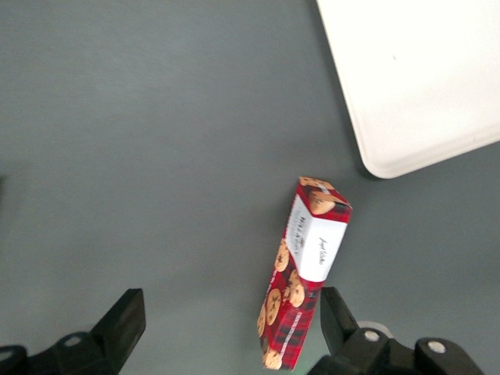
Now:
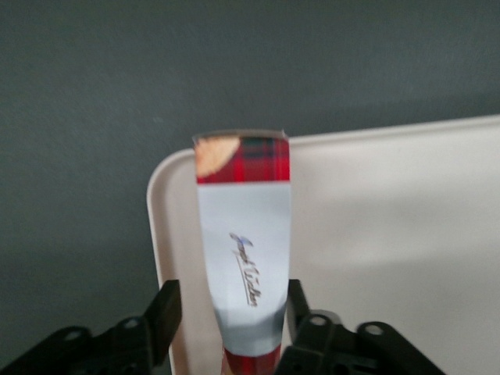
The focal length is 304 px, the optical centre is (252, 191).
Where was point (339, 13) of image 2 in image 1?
out of view
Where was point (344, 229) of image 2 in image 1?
out of view
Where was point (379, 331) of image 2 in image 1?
on the gripper
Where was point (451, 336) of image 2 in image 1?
out of view
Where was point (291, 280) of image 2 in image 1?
on the gripper
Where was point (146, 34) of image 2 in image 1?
out of view
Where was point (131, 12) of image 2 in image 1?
out of view
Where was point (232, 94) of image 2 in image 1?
out of view
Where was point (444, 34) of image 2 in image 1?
out of view
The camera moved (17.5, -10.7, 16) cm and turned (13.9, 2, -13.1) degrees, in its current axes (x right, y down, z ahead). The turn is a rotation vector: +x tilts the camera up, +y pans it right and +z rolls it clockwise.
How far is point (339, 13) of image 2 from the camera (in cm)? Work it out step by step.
Match in image 1: out of view, so can't triangulate
Depth ≈ 19.5 cm
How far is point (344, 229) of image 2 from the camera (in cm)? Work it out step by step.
Match in image 1: out of view, so can't triangulate
Depth ≈ 20.9 cm
